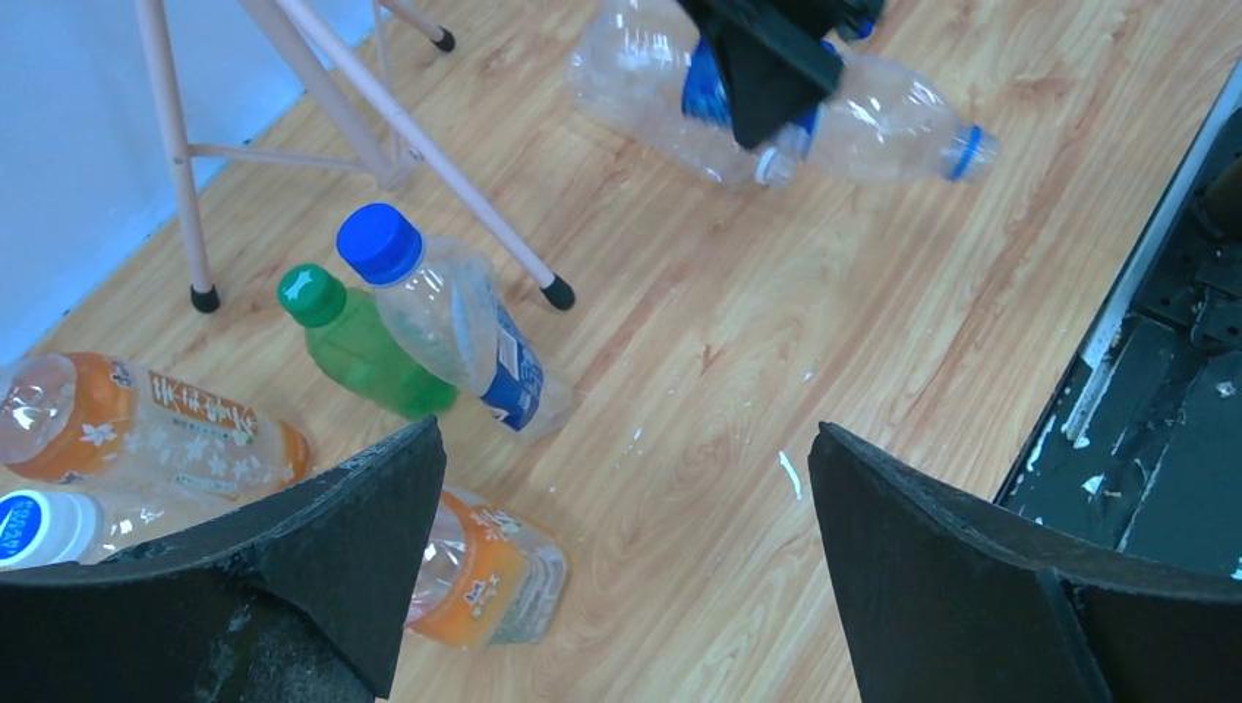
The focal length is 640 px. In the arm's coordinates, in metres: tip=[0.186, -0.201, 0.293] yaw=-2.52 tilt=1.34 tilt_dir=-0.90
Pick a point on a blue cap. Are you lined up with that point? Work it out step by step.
Blue cap: pixel (377, 237)
Where the gripper would land if lowered vertically: (703, 574)
Offset right in the image ≈ -0.112 m
Offset up in the image ≈ 0.103 m
Image right, in the arm's axes = (cos(yaw), sin(yaw)) = (cos(-2.52), sin(-2.52)) = (-0.813, -0.582)
Image up, in the arm's axes = (-sin(yaw), cos(yaw)) = (0.582, -0.813)
Move = offset right · image right + offset up · image up = -0.112 · (-0.813, -0.582) + 0.103 · (0.582, -0.813) = (0.151, -0.019) m
Goal = tip + move = (0.186, -0.201) + (0.151, -0.019) = (0.337, -0.220) m
Distance to move = √(0.151² + (-0.019)²) = 0.152 m
Lined up (within 0.02 m)? 0.152 ≥ 0.02, so no
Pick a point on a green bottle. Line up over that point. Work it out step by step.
Green bottle: pixel (355, 350)
Where the gripper would land if lowered vertically: (703, 574)
Offset right in the image ≈ -0.191 m
Offset up in the image ≈ 0.112 m
Image right, in the arm's axes = (cos(yaw), sin(yaw)) = (cos(-2.52), sin(-2.52)) = (-0.813, -0.582)
Image up, in the arm's axes = (-sin(yaw), cos(yaw)) = (0.582, -0.813)
Move = offset right · image right + offset up · image up = -0.191 · (-0.813, -0.582) + 0.112 · (0.582, -0.813) = (0.220, 0.020) m
Goal = tip + move = (0.186, -0.201) + (0.220, 0.020) = (0.406, -0.181) m
Distance to move = √(0.220² + 0.020²) = 0.221 m
Lined up before moving (within 0.02 m)? 0.221 ≥ 0.02, so no
